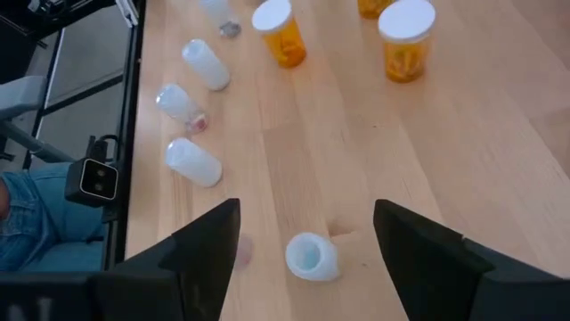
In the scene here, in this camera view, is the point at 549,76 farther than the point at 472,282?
Yes

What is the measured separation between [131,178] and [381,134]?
1.027ft

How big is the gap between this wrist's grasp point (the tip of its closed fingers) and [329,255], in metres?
0.107

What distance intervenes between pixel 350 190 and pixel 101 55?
2.487 metres

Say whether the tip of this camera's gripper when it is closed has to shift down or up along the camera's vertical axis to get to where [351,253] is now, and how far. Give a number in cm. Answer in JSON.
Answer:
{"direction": "down", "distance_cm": 6.1}

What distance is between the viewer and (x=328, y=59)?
339 millimetres

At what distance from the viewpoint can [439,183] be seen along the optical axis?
247 mm

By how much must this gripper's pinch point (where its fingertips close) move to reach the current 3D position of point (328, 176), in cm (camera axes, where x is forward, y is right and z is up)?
(17.4, 3.2, 0.3)

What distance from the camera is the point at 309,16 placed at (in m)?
0.377

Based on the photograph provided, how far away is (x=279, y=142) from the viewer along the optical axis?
1.039 feet

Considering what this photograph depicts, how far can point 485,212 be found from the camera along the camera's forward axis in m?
0.228

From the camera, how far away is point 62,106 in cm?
205.1

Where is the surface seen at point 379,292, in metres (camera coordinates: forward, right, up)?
(0.230, 0.077, -0.106)

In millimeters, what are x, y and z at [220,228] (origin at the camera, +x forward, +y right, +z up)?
(79, -17, -19)

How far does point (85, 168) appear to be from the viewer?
0.325m

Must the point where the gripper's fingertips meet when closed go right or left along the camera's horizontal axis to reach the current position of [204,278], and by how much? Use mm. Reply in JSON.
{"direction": "left", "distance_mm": 29}

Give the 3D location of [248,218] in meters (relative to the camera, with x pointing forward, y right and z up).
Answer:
(0.294, -0.037, -0.059)

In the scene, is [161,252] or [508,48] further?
[508,48]

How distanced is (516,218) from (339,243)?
0.449ft

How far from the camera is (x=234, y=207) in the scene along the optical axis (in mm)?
95

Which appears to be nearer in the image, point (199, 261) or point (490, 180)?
point (199, 261)

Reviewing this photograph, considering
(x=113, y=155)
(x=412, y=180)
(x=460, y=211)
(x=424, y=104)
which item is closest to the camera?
(x=460, y=211)

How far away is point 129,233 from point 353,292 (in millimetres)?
262

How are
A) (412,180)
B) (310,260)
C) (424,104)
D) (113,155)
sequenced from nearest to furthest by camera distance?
(310,260) < (412,180) < (424,104) < (113,155)

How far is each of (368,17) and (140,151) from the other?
33.7 cm

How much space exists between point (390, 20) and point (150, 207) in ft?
1.057

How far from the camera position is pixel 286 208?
0.285 m
